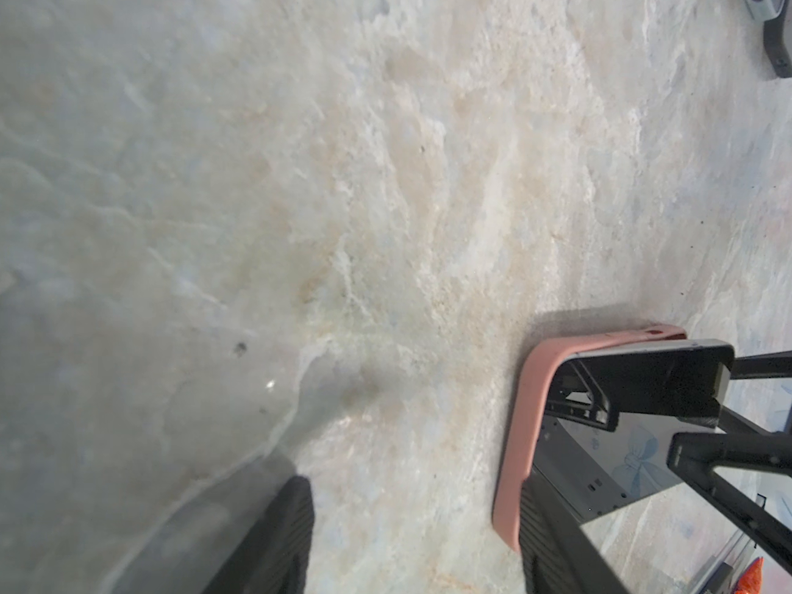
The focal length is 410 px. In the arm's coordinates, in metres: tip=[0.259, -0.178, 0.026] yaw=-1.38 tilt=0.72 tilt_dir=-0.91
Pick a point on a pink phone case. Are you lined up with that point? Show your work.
Pink phone case: at (553, 351)
Where the gripper would land, going straight down: (367, 459)
Offset right in the image ≈ 0.073 m
Offset up in the image ≈ 0.012 m
Image right, in the arm's axes = (cos(yaw), sin(yaw)) = (cos(-1.38), sin(-1.38)) = (0.190, -0.982)
Image up, in the arm's axes = (-sin(yaw), cos(yaw)) = (0.982, 0.190)
Move = offset right × image right + offset up × image up = 0.073 × (0.190, -0.982) + 0.012 × (0.982, 0.190) = (0.026, -0.069) m
Goal = tip + move = (0.259, -0.178) + (0.026, -0.069) = (0.285, -0.247) m
Distance to move = √(0.026² + (-0.069)²) = 0.074 m
Lined up (within 0.02 m)? 0.074 ≥ 0.02, so no
